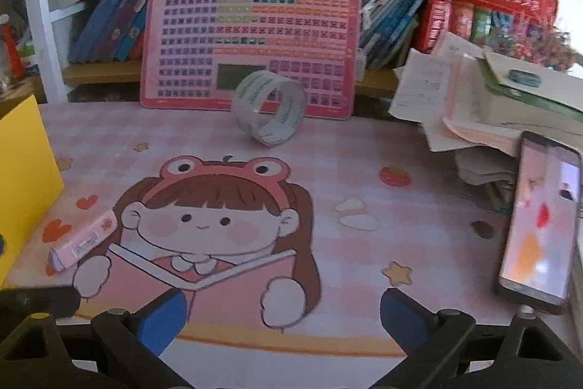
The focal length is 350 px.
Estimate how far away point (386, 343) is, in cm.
22.8
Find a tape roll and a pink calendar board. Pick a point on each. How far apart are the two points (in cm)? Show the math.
Tape roll: at (273, 130), depth ≈ 41.1 cm
Pink calendar board: at (216, 27), depth ≈ 44.9 cm
Gap in the image plane ≈ 18.7 cm
Depth gap = 44.9 − 41.1 = 3.8 cm
Total distance = √(gap in the image plane² + depth gap²) = √(18.7² + 3.8²) = 19.1 cm
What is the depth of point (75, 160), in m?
0.39
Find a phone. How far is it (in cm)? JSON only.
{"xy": [542, 228], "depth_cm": 24.2}
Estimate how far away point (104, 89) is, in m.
0.58
